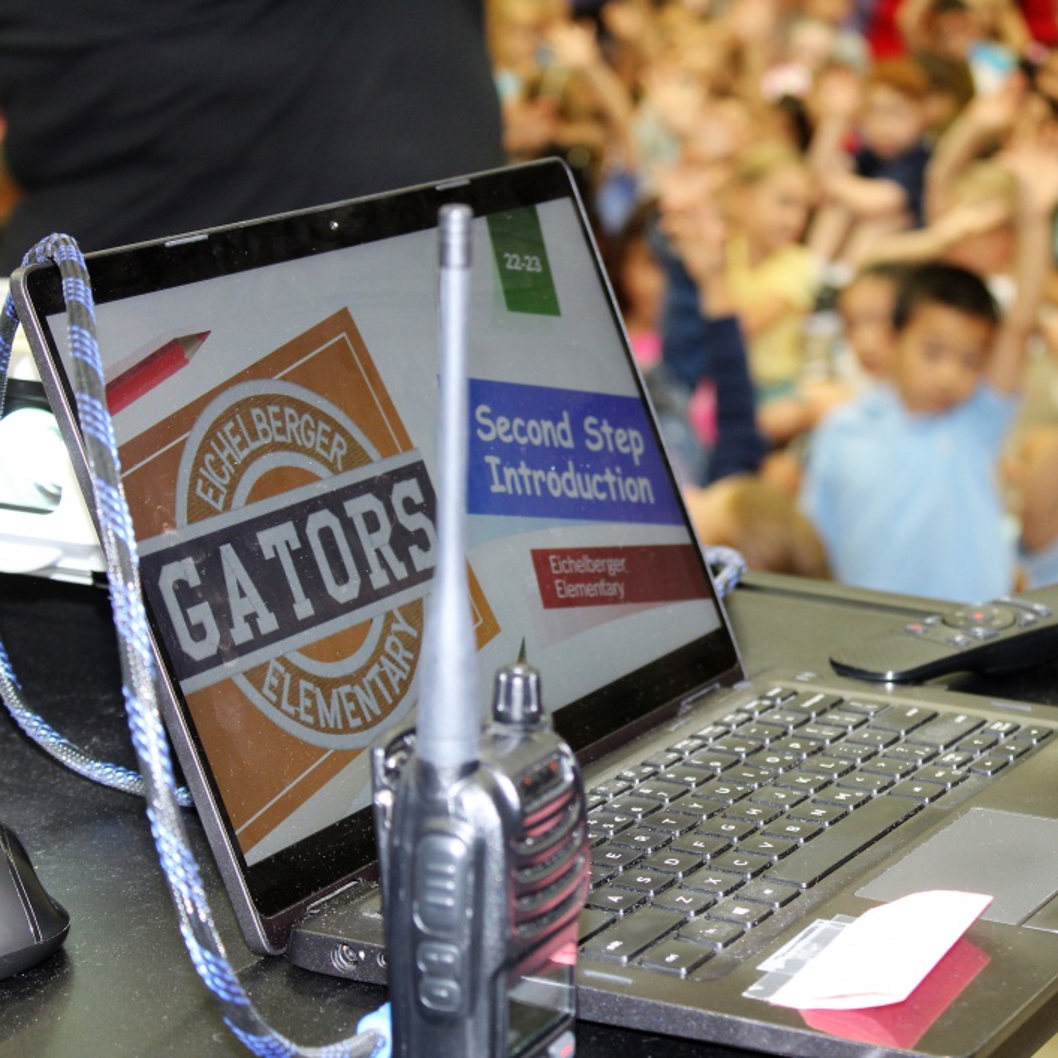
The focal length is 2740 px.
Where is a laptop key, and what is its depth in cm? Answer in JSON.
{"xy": [843, 841], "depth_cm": 100.2}
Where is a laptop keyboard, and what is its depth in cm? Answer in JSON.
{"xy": [765, 816], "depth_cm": 102.3}
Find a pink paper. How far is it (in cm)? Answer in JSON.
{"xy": [883, 952], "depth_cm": 90.5}
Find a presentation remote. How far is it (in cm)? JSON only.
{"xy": [986, 635], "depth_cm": 121.1}
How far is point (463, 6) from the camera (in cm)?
152.7
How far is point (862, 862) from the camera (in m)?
0.99
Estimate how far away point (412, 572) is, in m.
1.06
